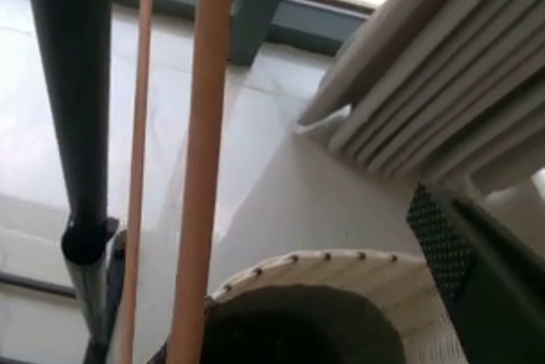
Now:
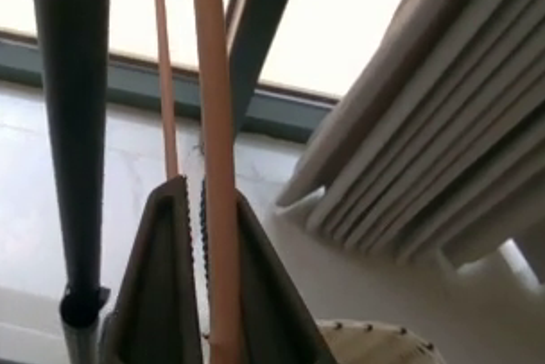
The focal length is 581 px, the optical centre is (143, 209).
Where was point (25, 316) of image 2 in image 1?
[36, 226]
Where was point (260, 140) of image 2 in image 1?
[285, 51]
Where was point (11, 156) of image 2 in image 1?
[21, 63]
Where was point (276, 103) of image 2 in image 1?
[307, 10]
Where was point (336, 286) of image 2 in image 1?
[356, 209]
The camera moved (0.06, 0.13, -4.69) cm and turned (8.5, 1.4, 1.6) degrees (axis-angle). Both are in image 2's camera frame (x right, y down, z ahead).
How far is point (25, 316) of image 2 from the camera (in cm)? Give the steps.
In image 1: (36, 226)
Lens distortion: small
With the camera's turn undone = (36, 226) rotated by (-8.5, -1.4, -1.6) degrees = (21, 317)
Parallax in x = 21 - 25 = -4 px, too small to triangulate
Depth ≈ 112.0 cm
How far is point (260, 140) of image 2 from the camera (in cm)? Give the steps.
In image 1: (285, 51)
Lens distortion: small
With the camera's turn undone = (285, 51) rotated by (-8.5, -1.4, -1.6) degrees = (263, 138)
Parallax in x = 263 - 260 = 3 px, too small to triangulate
Depth ≈ 129.6 cm
